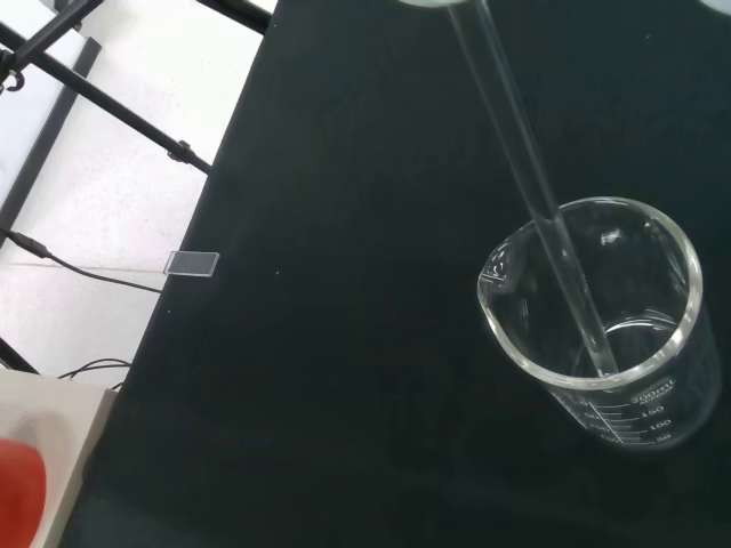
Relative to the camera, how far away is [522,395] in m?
0.33

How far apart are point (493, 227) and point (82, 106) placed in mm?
2150

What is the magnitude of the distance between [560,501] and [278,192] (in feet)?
0.90

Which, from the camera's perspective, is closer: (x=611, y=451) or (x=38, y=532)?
(x=611, y=451)

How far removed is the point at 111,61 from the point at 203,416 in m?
2.08

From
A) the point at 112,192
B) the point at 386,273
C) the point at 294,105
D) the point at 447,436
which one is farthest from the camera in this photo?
the point at 112,192

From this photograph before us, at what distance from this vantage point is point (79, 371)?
1638 millimetres

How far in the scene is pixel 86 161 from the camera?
2.07 meters

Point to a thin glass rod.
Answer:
(531,183)

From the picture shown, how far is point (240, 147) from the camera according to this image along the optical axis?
516 mm

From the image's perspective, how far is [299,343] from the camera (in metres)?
0.41

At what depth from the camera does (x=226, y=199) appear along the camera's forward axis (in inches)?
19.61

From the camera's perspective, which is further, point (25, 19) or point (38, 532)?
point (25, 19)

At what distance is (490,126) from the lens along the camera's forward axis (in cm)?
41.0

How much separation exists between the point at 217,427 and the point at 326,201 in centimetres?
15.5

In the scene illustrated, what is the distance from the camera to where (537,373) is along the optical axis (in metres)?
0.22

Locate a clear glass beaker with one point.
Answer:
[647, 402]

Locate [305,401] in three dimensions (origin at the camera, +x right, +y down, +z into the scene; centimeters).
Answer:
(-3.5, 7.0, 38.8)

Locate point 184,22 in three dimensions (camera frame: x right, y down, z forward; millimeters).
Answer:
(-552, -759, 2106)
